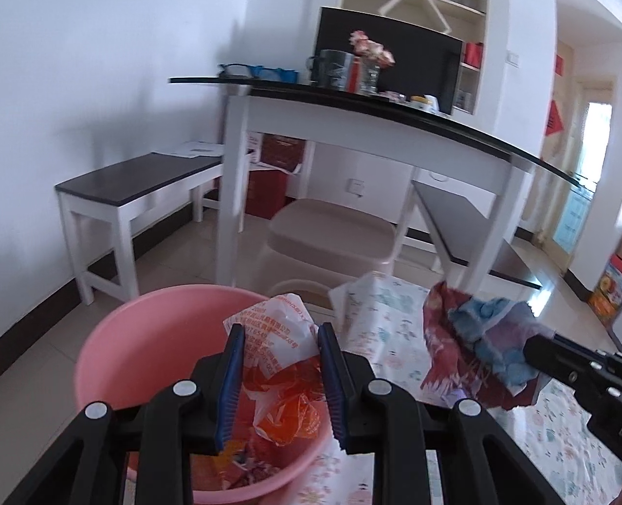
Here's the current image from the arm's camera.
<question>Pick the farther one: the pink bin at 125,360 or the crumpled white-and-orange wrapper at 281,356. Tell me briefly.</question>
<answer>I think the pink bin.</answer>
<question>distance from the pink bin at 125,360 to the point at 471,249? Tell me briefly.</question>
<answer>The distance is about 32.5 inches.</answer>
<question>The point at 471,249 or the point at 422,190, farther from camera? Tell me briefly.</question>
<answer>The point at 422,190 is more distant.</answer>
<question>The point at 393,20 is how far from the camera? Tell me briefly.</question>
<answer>That's 43.3 inches.</answer>
